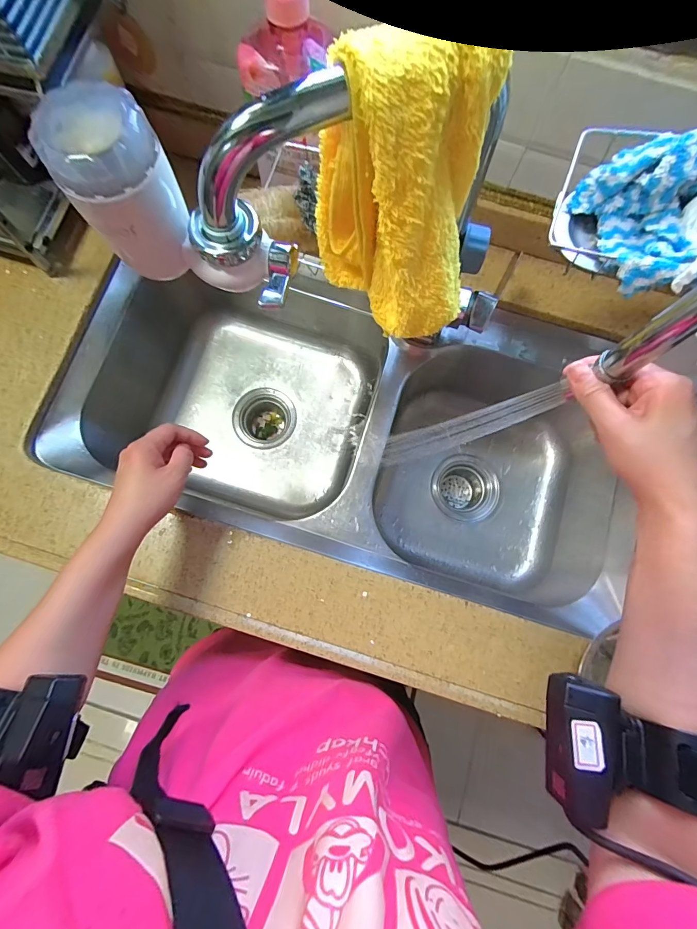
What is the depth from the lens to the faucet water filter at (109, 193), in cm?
25.2
